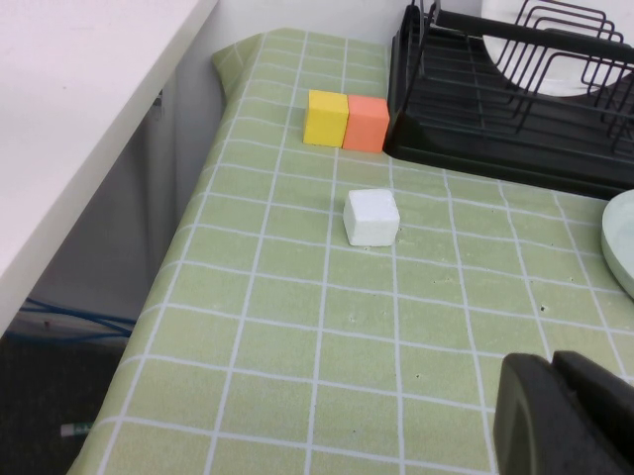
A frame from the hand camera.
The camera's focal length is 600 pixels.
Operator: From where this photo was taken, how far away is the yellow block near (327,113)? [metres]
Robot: 0.532
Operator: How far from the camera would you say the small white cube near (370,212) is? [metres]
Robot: 0.440
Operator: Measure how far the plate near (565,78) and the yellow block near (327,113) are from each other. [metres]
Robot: 0.247
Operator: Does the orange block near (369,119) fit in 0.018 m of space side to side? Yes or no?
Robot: No.
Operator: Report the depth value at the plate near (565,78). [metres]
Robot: 0.592
